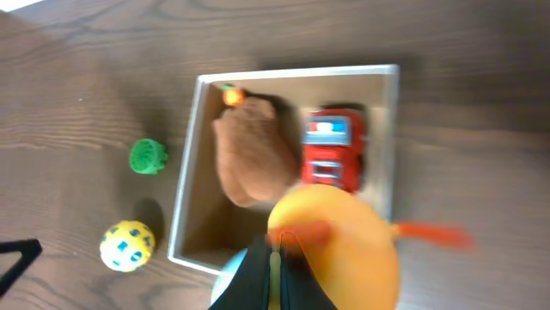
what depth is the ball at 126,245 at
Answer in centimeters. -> 35.2
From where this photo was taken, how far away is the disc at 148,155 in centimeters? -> 40.1
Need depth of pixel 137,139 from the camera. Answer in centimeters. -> 44.9
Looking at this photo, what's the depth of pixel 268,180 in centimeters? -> 26.8
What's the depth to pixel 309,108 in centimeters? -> 34.2
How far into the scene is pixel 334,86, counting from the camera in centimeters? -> 26.7
